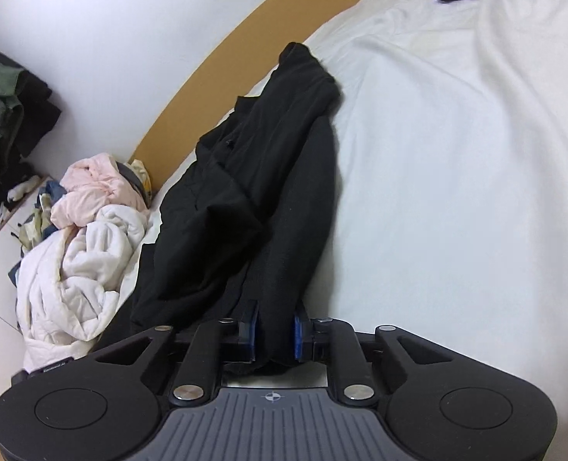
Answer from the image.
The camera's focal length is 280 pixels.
Any garment in view? Answer in JSON.
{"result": true}
Which is closest to the camera between the point at 72,200 and the point at 74,354? Answer in JSON.
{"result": "point at 74,354"}
Tell me how far into the scene the point at 368,7 sits, measured from the camera. (Unit: cm) Answer in JSON.
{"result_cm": 56.4}
